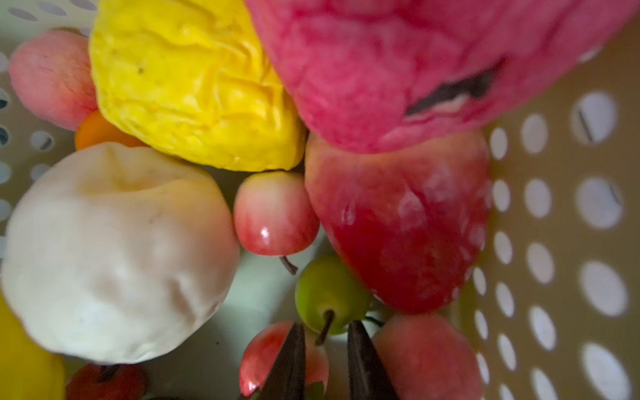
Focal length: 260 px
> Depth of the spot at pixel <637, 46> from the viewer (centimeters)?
3.9cm
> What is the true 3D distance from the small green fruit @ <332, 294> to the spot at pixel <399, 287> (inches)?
1.1in
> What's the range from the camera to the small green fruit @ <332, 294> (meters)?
0.102m
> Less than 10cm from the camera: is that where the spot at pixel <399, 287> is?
yes
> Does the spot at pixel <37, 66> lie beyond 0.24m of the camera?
no
